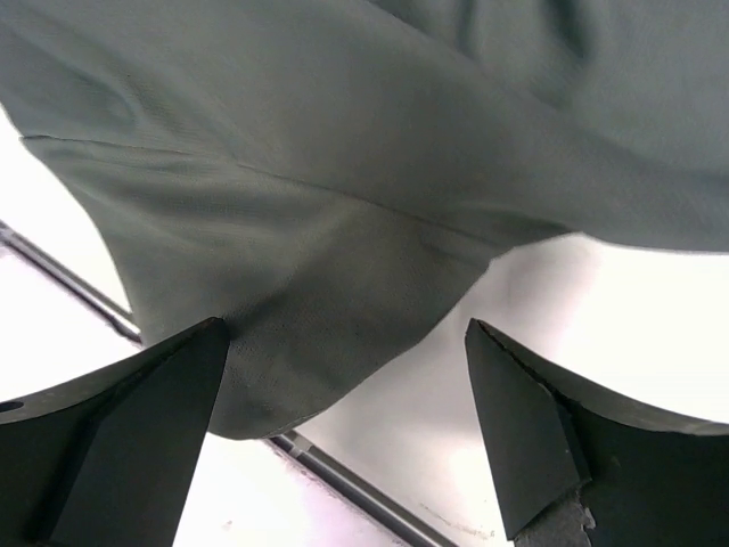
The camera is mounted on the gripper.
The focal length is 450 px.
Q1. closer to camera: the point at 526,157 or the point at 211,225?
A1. the point at 526,157

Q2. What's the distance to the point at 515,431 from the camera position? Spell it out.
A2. one hundred four millimetres

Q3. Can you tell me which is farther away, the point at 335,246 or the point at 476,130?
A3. the point at 335,246

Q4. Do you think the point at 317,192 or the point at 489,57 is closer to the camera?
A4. the point at 489,57

